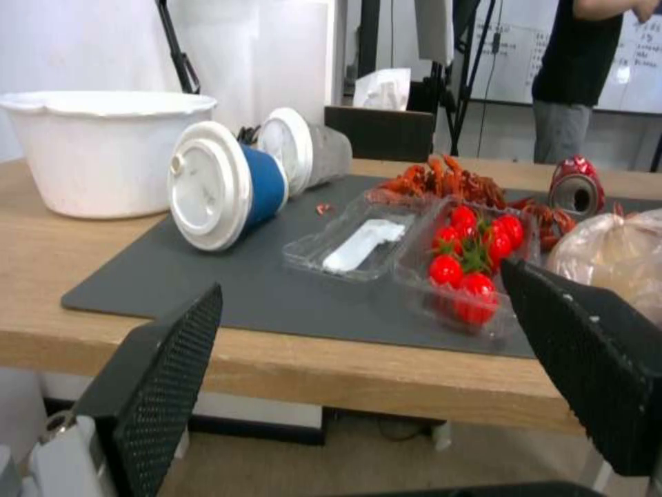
Prompt: Which sits closer to the camera, the blue-and-white lidded cup at 224,185 or the surface at 492,379, in this frame?
Response: the surface at 492,379

Prompt: Which of these two is further from the camera: the surface at 378,119, the surface at 512,41?
Response: the surface at 512,41

Prompt: Depth to the surface at 105,398, please. Measure in inches.
Response: 2.7 inches

Prompt: Depth comparison between the surface at 336,323 and the surface at 105,39: which is farther?
Response: the surface at 105,39

Prompt: Give me the depth of the surface at 212,308. Measure in inches.
Response: 4.3 inches

